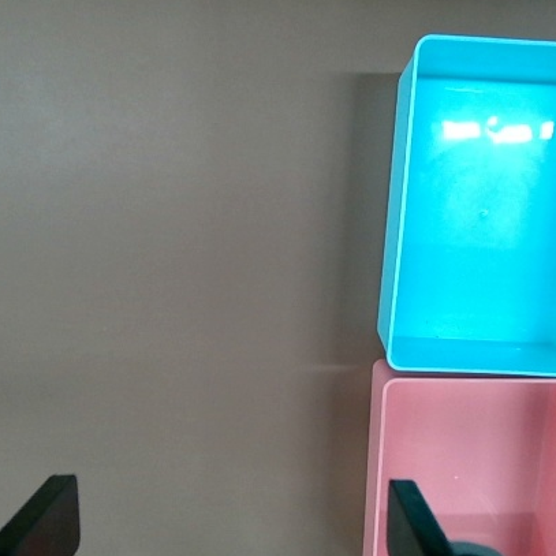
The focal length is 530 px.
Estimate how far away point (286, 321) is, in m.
0.63
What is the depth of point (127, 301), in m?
0.62
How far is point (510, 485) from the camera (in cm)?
67.0
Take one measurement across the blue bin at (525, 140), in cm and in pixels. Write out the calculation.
Physical span ≈ 32.6 cm
Edge pixels: (509, 373), (538, 41)
Span in the image = √((538 - 509)² + (373 - 41)²) = 333 px
